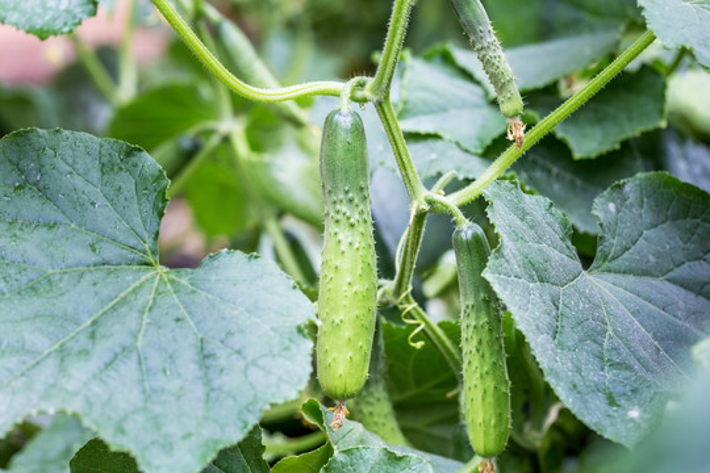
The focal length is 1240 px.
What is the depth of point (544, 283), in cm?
46.1
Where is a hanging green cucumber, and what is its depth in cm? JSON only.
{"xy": [346, 262], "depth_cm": 46.0}
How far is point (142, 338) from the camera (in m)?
0.441
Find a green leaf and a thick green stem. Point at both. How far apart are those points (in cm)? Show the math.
Green leaf: at (543, 58), depth ~ 64.0 cm
Thick green stem: at (551, 121), depth ~ 49.8 cm
Gap across the image ~ 4.9 cm
Depth gap = 64.0 - 49.8 = 14.2 cm
Distance = sqrt(gap across the image**2 + depth gap**2) = sqrt(4.9**2 + 14.2**2) = 15.0 cm
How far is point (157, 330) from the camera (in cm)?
44.5
